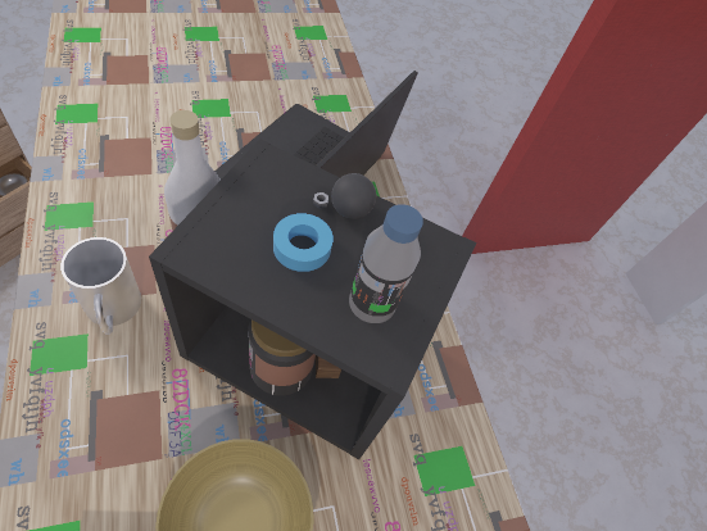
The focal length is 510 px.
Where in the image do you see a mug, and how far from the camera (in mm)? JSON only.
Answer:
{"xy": [98, 269], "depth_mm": 731}

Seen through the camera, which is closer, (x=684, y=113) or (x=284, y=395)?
(x=284, y=395)

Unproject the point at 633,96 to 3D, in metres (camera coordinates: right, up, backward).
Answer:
(0.736, 0.445, -1.390)

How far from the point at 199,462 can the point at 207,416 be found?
0.082 meters

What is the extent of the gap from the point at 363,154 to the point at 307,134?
0.181 metres

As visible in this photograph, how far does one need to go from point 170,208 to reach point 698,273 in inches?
66.69

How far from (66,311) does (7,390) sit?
0.424 feet

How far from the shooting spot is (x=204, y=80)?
104.9 cm

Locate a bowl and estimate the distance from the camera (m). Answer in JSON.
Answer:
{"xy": [235, 516], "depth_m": 0.614}

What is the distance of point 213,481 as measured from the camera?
0.623 metres

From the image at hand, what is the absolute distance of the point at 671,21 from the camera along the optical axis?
1205mm

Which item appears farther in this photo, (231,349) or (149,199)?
(149,199)

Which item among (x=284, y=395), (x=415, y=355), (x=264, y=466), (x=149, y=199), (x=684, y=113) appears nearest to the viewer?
(x=415, y=355)

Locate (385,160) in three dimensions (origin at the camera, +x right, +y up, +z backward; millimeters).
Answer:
(62, 203, -1000)

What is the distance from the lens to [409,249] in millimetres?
425

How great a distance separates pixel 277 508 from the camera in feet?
2.044

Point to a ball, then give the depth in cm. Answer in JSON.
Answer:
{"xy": [353, 195], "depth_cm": 54.1}

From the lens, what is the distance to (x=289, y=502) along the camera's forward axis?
0.618 m

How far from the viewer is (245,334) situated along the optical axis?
0.737 metres

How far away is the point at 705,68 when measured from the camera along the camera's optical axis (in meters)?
1.364
